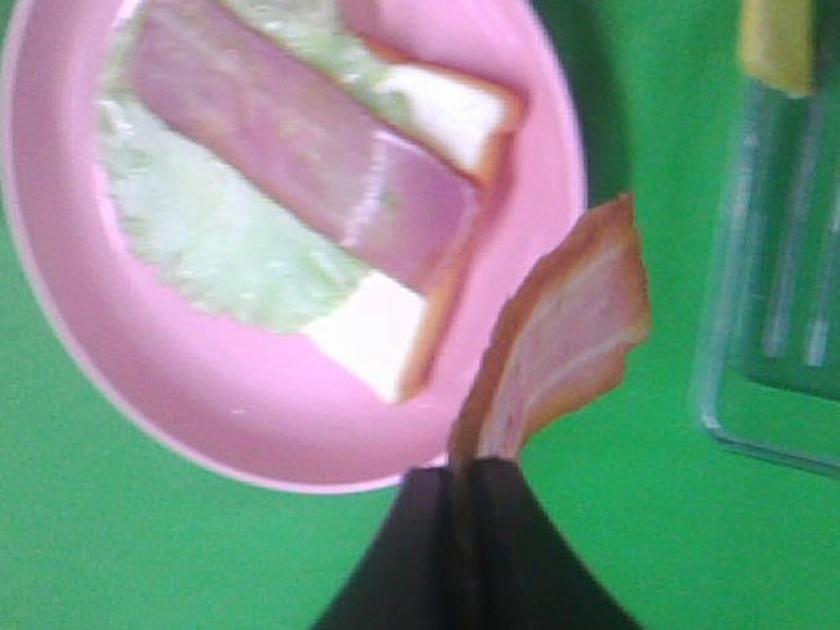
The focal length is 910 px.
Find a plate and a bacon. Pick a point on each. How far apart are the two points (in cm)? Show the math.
Plate: at (247, 400), depth ~ 33.2 cm
Bacon: at (231, 88), depth ~ 28.9 cm
Difference across the image ~ 10.3 cm
Depth difference = 33.2 - 28.9 = 4.3 cm
Straight-line distance = sqrt(difference across the image**2 + depth difference**2) = sqrt(10.3**2 + 4.3**2) = 11.2 cm
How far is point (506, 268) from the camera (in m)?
0.29
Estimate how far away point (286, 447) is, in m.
0.32
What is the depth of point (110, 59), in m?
0.31
